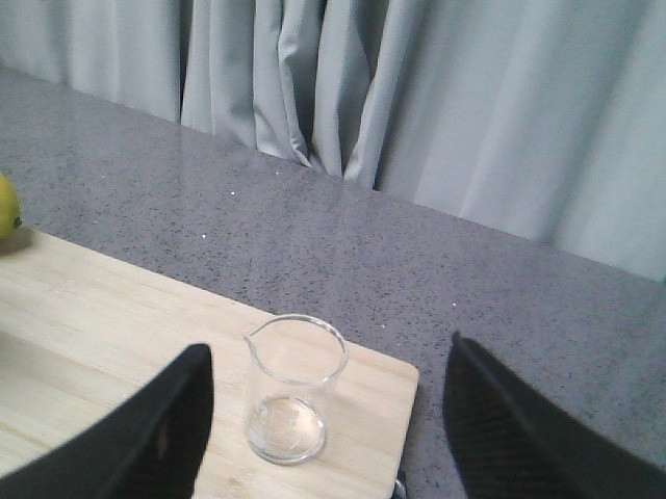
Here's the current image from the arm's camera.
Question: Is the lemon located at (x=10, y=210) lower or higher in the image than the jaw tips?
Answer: higher

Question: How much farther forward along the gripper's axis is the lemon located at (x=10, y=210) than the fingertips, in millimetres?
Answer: 239 millimetres

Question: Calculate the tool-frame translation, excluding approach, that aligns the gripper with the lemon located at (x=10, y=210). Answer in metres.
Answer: left: 0.219 metres, down: 0.035 metres

